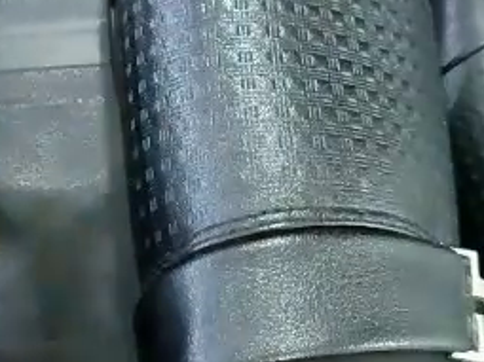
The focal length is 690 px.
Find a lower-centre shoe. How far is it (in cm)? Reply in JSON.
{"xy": [306, 336], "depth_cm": 10.0}
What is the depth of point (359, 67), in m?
0.12
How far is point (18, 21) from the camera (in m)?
0.21
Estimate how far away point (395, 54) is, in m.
0.12
